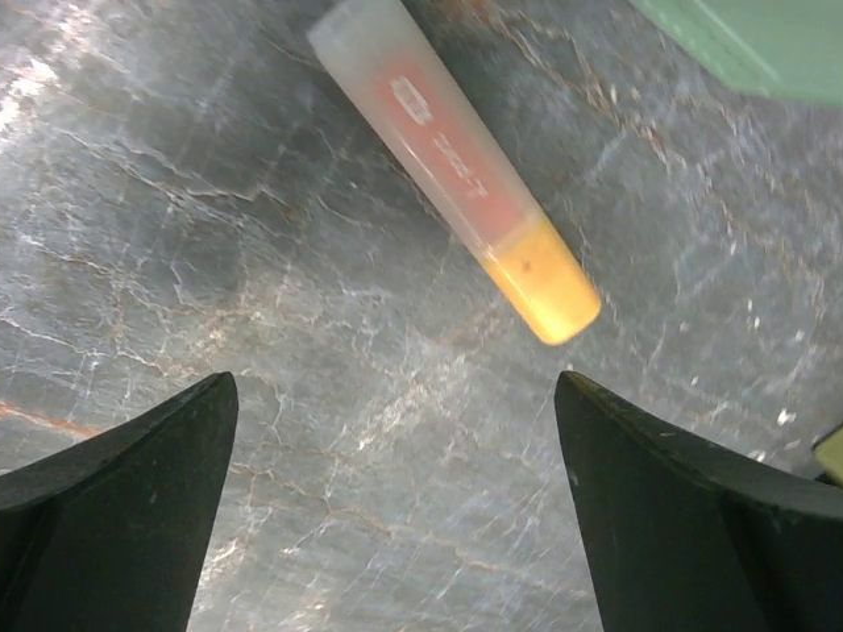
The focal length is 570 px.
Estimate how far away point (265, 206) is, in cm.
15.9
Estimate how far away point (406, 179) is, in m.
0.17
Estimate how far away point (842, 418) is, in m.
0.27
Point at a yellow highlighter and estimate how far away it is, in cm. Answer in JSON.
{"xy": [376, 53], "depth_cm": 13.8}
